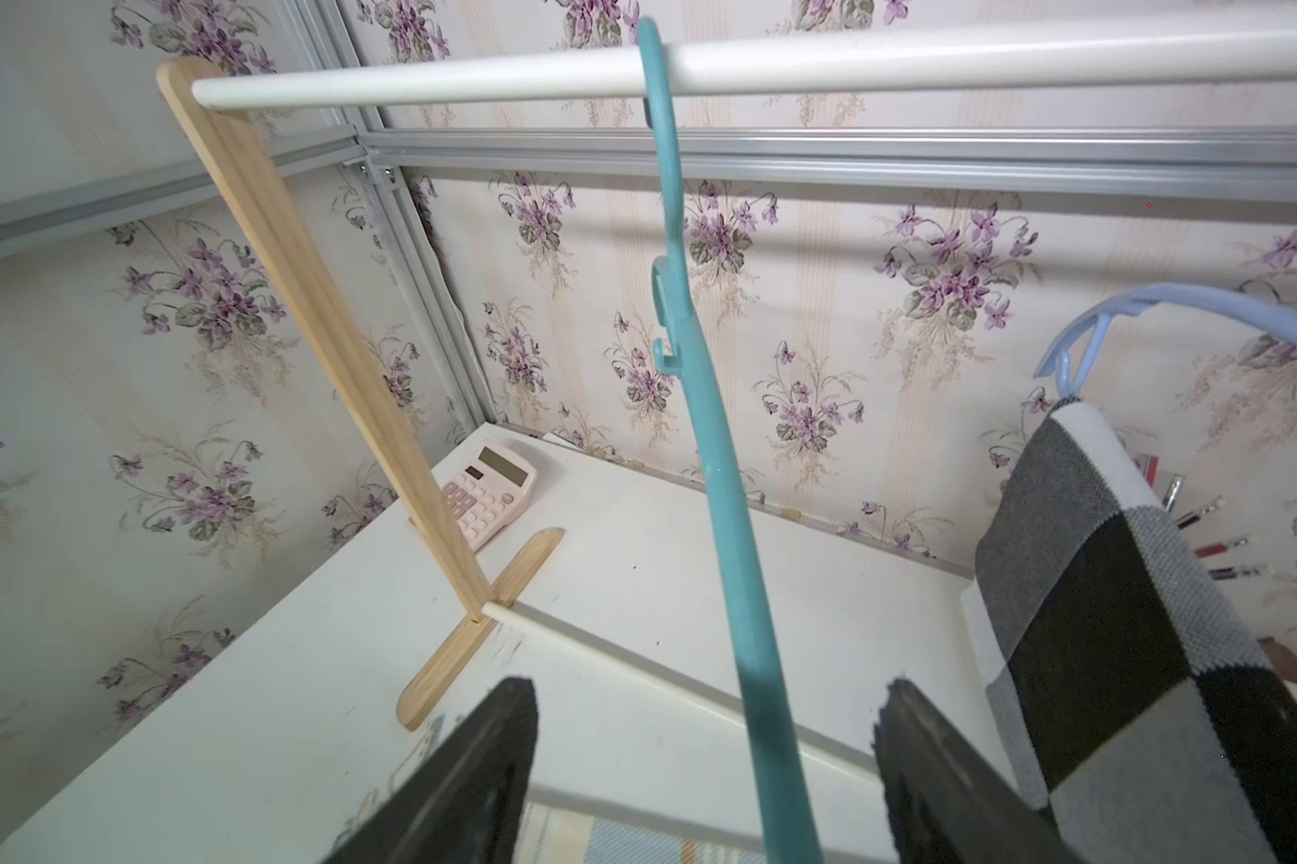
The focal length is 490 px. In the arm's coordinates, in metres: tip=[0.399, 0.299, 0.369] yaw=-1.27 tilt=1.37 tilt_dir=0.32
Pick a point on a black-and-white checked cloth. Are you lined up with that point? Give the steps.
Black-and-white checked cloth: pixel (1172, 759)
Where the gripper would land if lowered straight down: below the image
Error right in the image ≈ 0.176 m
Error up in the image ≈ 0.034 m
Image right, in the arm's axes = (cos(yaw), sin(yaw)) = (cos(-1.27), sin(-1.27)) = (0.296, -0.955)
Image up, in the arm's axes = (-sin(yaw), cos(yaw)) = (0.955, 0.296)
Move = error right × image right + error up × image up = 0.176 × (0.296, -0.955) + 0.034 × (0.955, 0.296) = (0.085, -0.158) m
Goal = tip + move = (0.399, 0.299) + (0.085, -0.158) = (0.484, 0.141) m
Length of the move = √(0.085² + (-0.158)²) = 0.179 m
Lined up (within 0.02 m)? 0.179 ≥ 0.02, so no
